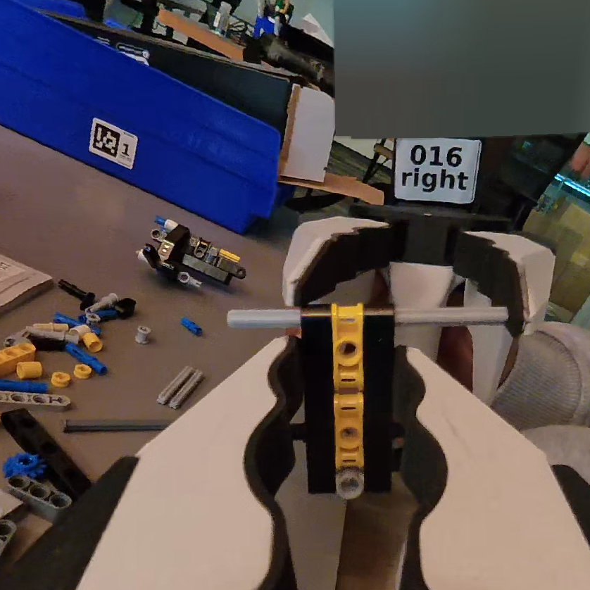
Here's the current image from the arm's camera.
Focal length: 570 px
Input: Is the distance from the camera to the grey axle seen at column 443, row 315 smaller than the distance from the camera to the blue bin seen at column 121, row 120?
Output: yes
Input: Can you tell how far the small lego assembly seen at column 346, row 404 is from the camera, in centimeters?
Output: 14 centimeters
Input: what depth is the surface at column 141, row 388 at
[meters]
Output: 0.29 meters
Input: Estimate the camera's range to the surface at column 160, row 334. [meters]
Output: 0.35 meters
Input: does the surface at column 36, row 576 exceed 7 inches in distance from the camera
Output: no
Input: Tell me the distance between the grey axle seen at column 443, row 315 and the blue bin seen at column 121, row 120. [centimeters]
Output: 48 centimeters
